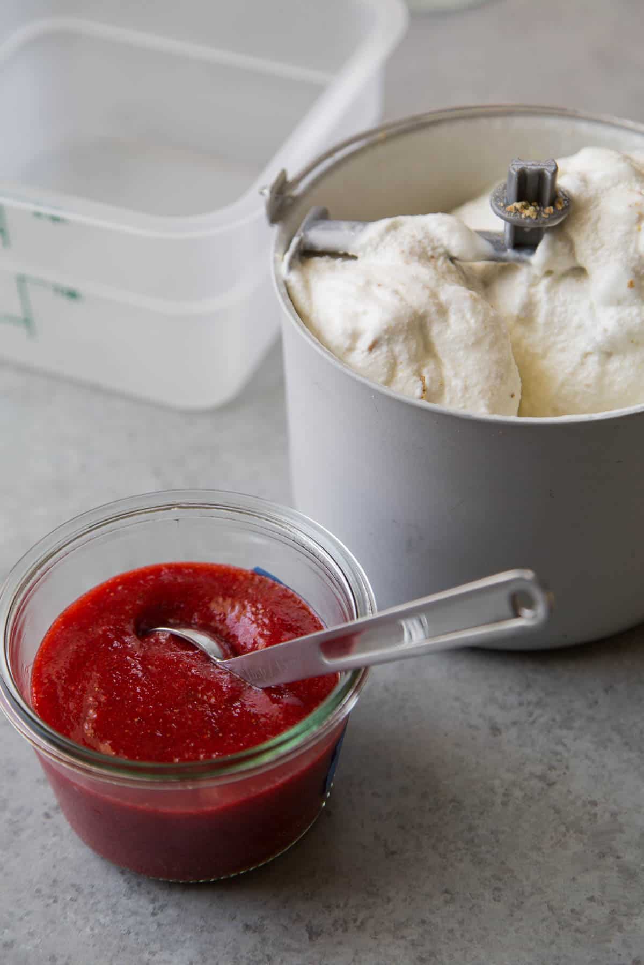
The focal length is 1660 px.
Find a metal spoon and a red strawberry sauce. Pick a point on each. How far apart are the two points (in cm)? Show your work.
Metal spoon: at (394, 630), depth ≈ 49.1 cm
Red strawberry sauce: at (180, 719), depth ≈ 49.3 cm
Difference across the image ≈ 6.9 cm
Depth difference = 49.3 - 49.1 = 0.2 cm
Distance = √(difference across the image² + depth difference²) = √(6.9² + 0.2²) = 6.9 cm
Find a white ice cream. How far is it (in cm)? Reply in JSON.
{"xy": [412, 314], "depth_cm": 54.2}
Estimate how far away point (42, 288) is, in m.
0.695
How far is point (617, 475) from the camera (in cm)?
52.2
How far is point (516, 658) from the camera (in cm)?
59.3
